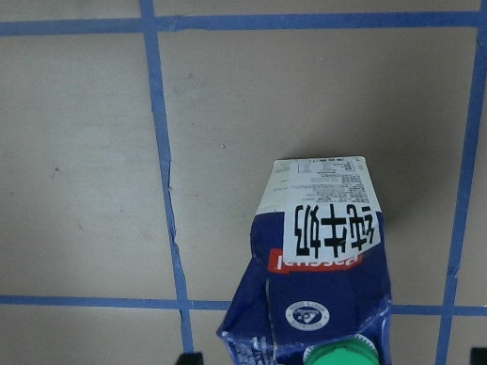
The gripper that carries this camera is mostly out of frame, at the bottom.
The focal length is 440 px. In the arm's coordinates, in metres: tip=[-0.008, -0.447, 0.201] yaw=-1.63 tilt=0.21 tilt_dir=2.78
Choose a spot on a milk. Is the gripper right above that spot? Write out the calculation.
Milk: pixel (323, 287)
Going straight down, the gripper lands at: (333, 343)
Error right in the image ≈ -0.004 m
Error up in the image ≈ 0.008 m
Image right, in the arm's axes = (cos(yaw), sin(yaw)) = (cos(-1.63), sin(-1.63)) = (-0.059, -0.998)
Image up, in the arm's axes = (-sin(yaw), cos(yaw)) = (0.998, -0.059)
Move = error right × image right + error up × image up = -0.004 × (-0.059, -0.998) + 0.008 × (0.998, -0.059) = (0.008, 0.004) m
New position = tip + move = (-0.008, -0.447) + (0.008, 0.004) = (0.000, -0.443) m
Distance to move = √(0.008² + 0.004²) = 0.009 m
Lined up (within 0.02 m)? 0.009 < 0.02, so yes
